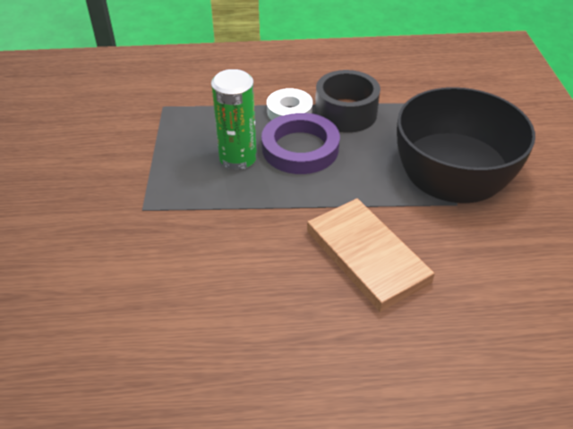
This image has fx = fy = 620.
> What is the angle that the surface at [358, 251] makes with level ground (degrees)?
0
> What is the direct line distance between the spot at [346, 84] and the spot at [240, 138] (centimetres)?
23.4
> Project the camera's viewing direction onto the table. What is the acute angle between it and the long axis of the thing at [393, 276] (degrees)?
32
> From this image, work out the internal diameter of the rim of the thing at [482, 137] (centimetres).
17.0
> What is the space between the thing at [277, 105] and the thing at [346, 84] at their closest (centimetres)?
0.4
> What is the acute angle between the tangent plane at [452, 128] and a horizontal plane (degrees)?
67
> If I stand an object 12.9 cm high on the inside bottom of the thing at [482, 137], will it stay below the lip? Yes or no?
no
